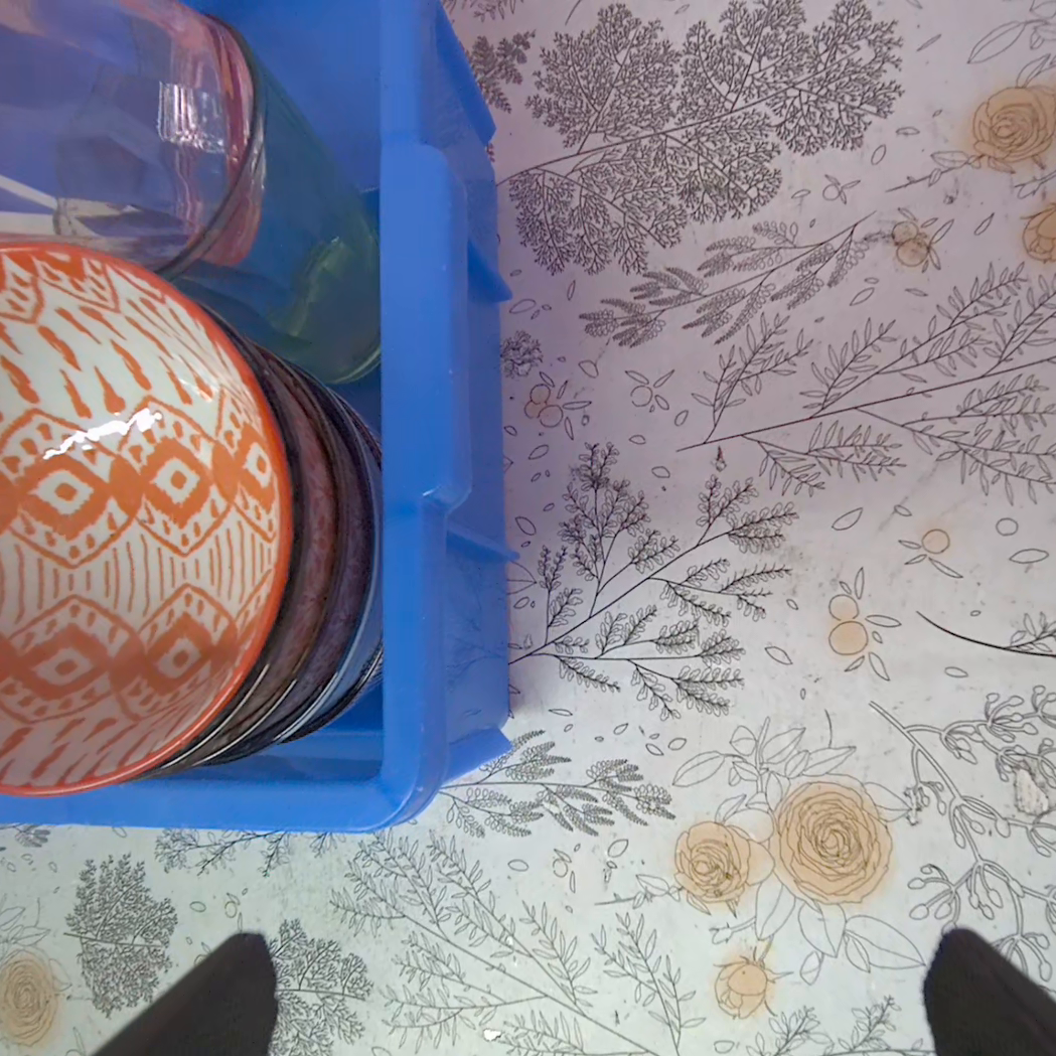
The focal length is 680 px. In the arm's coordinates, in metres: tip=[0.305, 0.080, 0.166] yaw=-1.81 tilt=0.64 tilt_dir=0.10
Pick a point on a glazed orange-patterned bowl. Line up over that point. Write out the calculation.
Glazed orange-patterned bowl: at (31, 513)
Where the gripper would land: (698, 799)
Offset right in the picture ≈ -0.177 m
Offset up in the picture ≈ 0.083 m
Picture right, in the arm's axes = (cos(yaw), sin(yaw)) = (cos(-1.81), sin(-1.81)) = (-0.237, -0.972)
Picture up, in the arm's axes = (-sin(yaw), cos(yaw)) = (0.972, -0.237)
Move = offset right * picture right + offset up * picture up = -0.177 * (-0.237, -0.972) + 0.083 * (0.972, -0.237) = (0.123, 0.152) m
Goal = tip + move = (0.305, 0.080) + (0.123, 0.152) = (0.428, 0.232) m
Distance to move = sqrt(0.123^2 + 0.152^2) = 0.196 m
Already lined up (within 0.02 m)? 0.196 >= 0.02, so no
